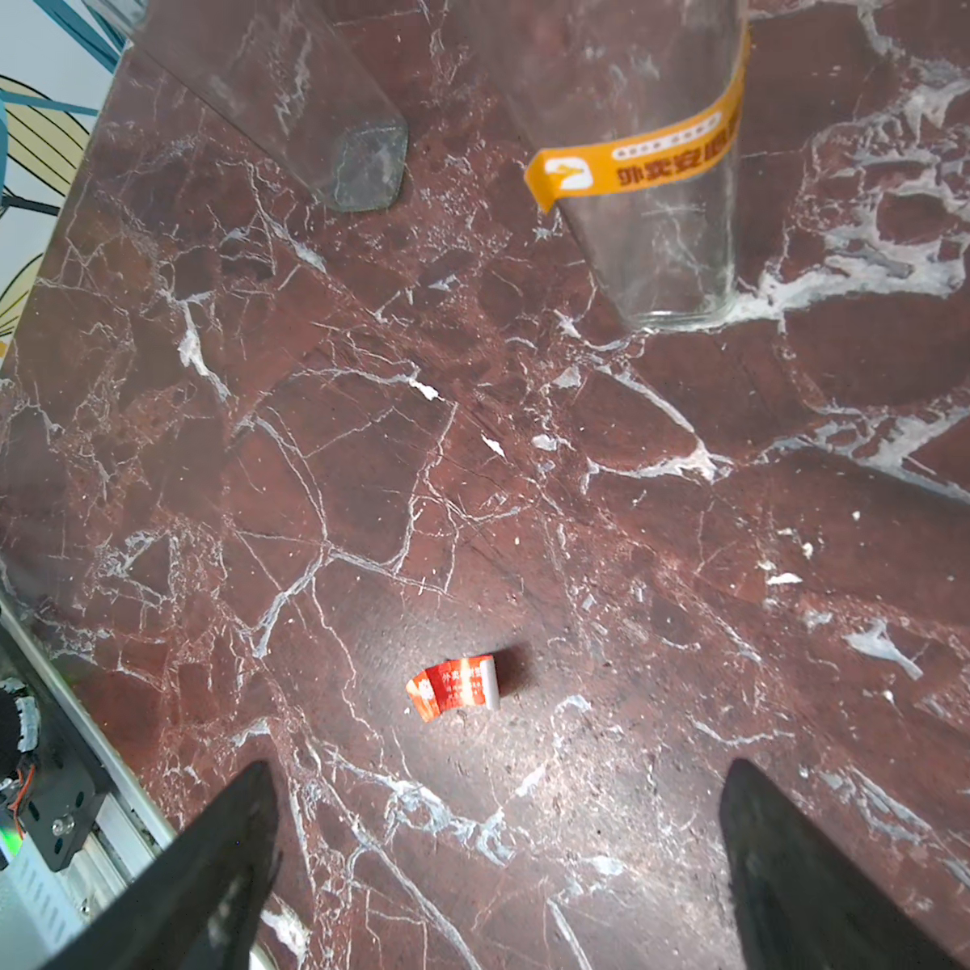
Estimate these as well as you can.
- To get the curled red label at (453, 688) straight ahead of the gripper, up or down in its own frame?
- Down
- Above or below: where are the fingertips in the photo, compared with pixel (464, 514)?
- Below
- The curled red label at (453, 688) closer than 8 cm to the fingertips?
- No
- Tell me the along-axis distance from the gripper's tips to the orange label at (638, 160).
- 3.8 in
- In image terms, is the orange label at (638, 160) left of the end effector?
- No
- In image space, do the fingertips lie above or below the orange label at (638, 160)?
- Below
